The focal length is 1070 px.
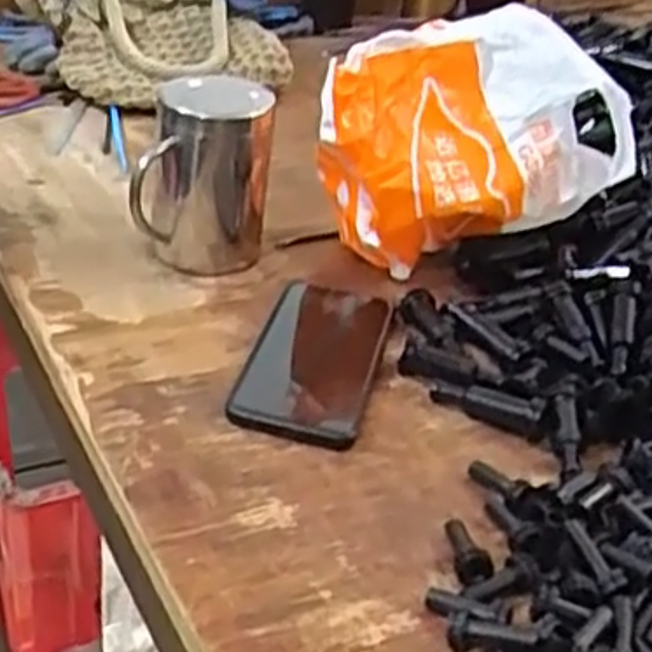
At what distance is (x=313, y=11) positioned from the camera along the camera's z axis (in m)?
1.182

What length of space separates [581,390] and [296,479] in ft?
0.593

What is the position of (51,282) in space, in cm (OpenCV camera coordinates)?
(-18.0, -2.8, 69.0)

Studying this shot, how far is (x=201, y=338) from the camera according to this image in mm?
663

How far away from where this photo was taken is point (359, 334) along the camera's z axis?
76.5cm

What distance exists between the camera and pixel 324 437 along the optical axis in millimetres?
590

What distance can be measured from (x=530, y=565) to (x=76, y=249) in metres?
0.385

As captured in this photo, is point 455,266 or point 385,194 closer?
point 385,194

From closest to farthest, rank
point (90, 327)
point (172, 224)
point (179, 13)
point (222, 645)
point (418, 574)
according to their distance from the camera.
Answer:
point (222, 645)
point (418, 574)
point (90, 327)
point (172, 224)
point (179, 13)

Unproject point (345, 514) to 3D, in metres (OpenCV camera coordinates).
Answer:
(0.009, 0.095, 0.545)

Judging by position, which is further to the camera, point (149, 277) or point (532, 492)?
point (149, 277)

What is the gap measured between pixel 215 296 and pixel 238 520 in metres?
0.212

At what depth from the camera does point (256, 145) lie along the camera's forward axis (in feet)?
2.293

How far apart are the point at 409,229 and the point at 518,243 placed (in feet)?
0.335

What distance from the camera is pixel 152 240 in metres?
0.723

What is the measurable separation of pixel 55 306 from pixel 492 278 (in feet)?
0.977

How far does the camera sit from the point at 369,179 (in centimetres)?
68.4

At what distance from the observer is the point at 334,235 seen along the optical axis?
795 mm

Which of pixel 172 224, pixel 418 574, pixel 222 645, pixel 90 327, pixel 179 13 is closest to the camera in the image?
pixel 222 645

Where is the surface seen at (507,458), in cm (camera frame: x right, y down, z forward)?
(9.9, 7.2, 59.8)

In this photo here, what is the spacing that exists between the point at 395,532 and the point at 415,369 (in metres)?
0.135

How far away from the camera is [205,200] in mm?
733

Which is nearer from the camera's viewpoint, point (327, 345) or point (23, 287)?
point (23, 287)
